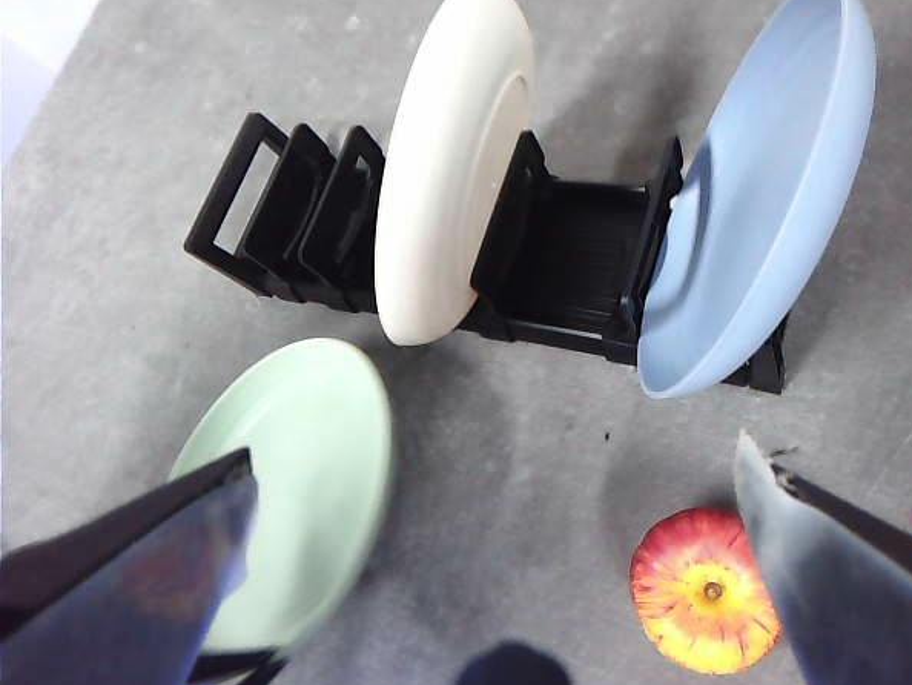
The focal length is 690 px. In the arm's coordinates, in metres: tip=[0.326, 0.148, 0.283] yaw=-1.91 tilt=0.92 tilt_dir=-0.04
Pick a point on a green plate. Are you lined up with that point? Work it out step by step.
Green plate: pixel (300, 476)
Spot straight below the gripper: (666, 601)
Offset right in the image ≈ -0.232 m
Offset up in the image ≈ 0.089 m
Image right, in the arm's axes = (cos(yaw), sin(yaw)) = (cos(-1.91), sin(-1.91)) = (-0.333, -0.943)
Image up, in the arm's axes = (-sin(yaw), cos(yaw)) = (0.943, -0.333)
Move = offset right × image right + offset up × image up = -0.232 × (-0.333, -0.943) + 0.089 × (0.943, -0.333) = (0.161, 0.189) m
Target = tip + move = (0.326, 0.148) + (0.161, 0.189) = (0.487, 0.337) m
Length of the move = √(0.161² + 0.189²) = 0.248 m
Lined up (within 0.02 m)? 0.248 ≥ 0.02, so no
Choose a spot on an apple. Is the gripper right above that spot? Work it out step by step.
Apple: pixel (705, 590)
Spot straight below the gripper: (666, 601)
Offset right in the image ≈ 0.017 m
Offset up in the image ≈ 0.004 m
Image right, in the arm's axes = (cos(yaw), sin(yaw)) = (cos(-1.91), sin(-1.91)) = (-0.333, -0.943)
Image up, in the arm's axes = (-sin(yaw), cos(yaw)) = (0.943, -0.333)
Move = offset right × image right + offset up × image up = 0.017 × (-0.333, -0.943) + 0.004 × (0.943, -0.333) = (-0.002, -0.017) m
Target = tip + move = (0.326, 0.148) + (-0.002, -0.017) = (0.324, 0.131) m
Length of the move = √((-0.002)² + (-0.017)²) = 0.017 m
Lined up (within 0.02 m)? 0.017 < 0.02, so yes
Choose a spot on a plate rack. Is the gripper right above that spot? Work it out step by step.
Plate rack: pixel (568, 251)
Spot straight below the gripper: (666, 601)
Offset right in the image ≈ -0.047 m
Offset up in the image ≈ 0.222 m
Image right, in the arm's axes = (cos(yaw), sin(yaw)) = (cos(-1.91), sin(-1.91)) = (-0.333, -0.943)
Image up, in the arm's axes = (-sin(yaw), cos(yaw)) = (0.943, -0.333)
Move = offset right × image right + offset up × image up = -0.047 × (-0.333, -0.943) + 0.222 × (0.943, -0.333) = (0.225, -0.030) m
Target = tip + move = (0.326, 0.148) + (0.225, -0.030) = (0.551, 0.118) m
Length of the move = √(0.225² + (-0.030)²) = 0.227 m
Lined up (within 0.02 m)? 0.227 ≥ 0.02, so no
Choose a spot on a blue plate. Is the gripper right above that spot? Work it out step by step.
Blue plate: pixel (760, 198)
Spot straight below the gripper: (666, 601)
Offset right in the image ≈ 0.069 m
Offset up in the image ≈ 0.184 m
Image right, in the arm's axes = (cos(yaw), sin(yaw)) = (cos(-1.91), sin(-1.91)) = (-0.333, -0.943)
Image up, in the arm's axes = (-sin(yaw), cos(yaw)) = (0.943, -0.333)
Move = offset right × image right + offset up × image up = 0.069 × (-0.333, -0.943) + 0.184 × (0.943, -0.333) = (0.151, -0.126) m
Target = tip + move = (0.326, 0.148) + (0.151, -0.126) = (0.477, 0.022) m
Length of the move = √(0.151² + (-0.126)²) = 0.197 m
Lined up (within 0.02 m)? 0.197 ≥ 0.02, so no
